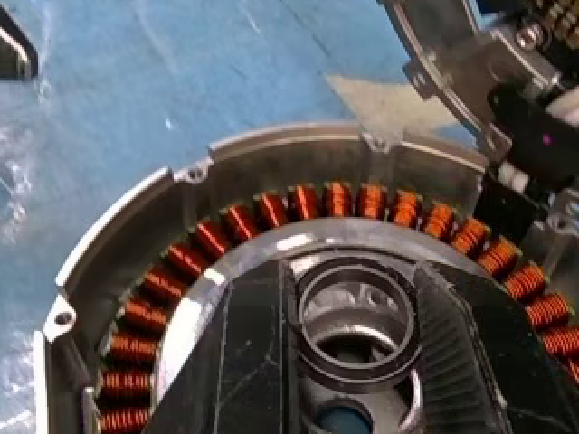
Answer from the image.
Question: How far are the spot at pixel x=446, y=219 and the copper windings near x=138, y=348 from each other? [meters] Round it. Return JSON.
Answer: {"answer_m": 0.06}

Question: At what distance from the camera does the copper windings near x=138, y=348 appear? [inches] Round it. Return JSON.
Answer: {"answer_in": 4}

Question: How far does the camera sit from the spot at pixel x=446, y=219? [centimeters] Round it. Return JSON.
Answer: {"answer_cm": 13}

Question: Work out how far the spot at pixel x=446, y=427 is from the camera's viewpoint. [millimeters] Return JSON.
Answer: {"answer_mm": 80}

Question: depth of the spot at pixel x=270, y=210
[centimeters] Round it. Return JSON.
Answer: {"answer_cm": 13}

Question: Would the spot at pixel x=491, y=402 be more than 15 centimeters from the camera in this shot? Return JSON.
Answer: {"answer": false}

